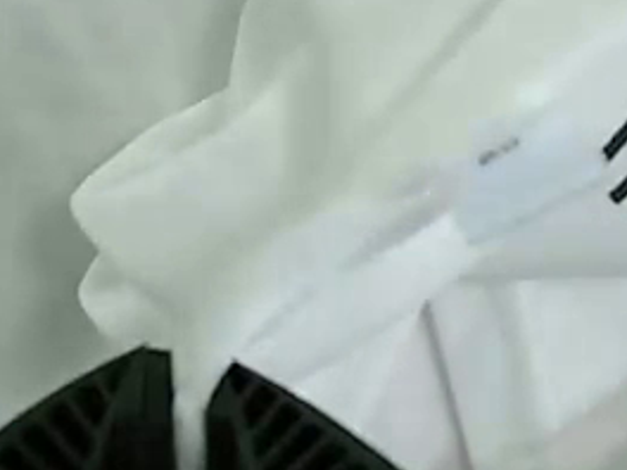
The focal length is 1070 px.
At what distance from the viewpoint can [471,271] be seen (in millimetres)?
168

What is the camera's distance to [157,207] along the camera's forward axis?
145 millimetres

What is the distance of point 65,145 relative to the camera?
147mm

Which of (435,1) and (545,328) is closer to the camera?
(435,1)

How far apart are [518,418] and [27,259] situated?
0.293ft

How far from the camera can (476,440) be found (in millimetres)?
189

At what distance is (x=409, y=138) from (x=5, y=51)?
5.5 cm

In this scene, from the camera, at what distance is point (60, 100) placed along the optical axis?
14.3 centimetres

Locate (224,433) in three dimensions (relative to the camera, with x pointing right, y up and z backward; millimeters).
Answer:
(-10, -23, -123)

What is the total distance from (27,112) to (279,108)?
0.034 meters

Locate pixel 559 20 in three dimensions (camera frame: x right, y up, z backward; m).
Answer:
(0.033, 0.029, -0.147)

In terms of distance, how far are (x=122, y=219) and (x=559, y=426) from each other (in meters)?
0.091

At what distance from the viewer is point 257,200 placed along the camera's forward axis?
0.147 metres

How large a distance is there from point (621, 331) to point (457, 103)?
6.2 centimetres

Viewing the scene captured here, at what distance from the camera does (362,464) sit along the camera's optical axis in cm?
10.9

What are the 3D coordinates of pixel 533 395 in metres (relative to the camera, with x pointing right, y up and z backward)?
(0.037, -0.027, -0.187)

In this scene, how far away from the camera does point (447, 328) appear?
0.176m

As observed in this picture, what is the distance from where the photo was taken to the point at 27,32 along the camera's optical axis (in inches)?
5.41
